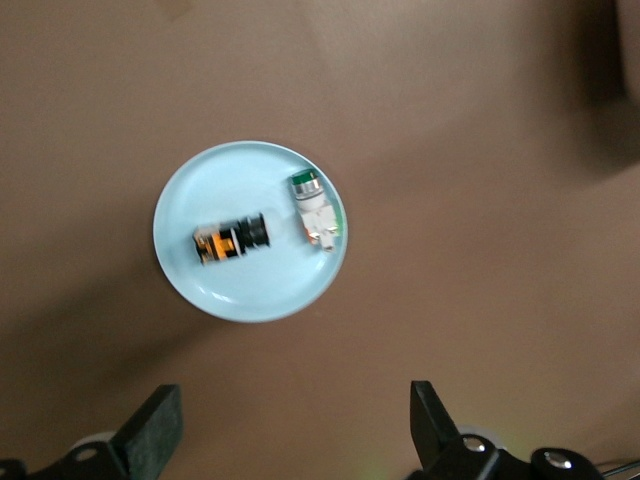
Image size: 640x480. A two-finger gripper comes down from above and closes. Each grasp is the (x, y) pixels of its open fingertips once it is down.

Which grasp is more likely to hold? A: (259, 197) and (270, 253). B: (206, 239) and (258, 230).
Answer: A

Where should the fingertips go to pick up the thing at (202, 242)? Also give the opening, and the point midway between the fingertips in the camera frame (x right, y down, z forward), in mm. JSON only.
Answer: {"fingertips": [[224, 210], [239, 258]], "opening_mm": 52, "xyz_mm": [-90, -9, 385]}

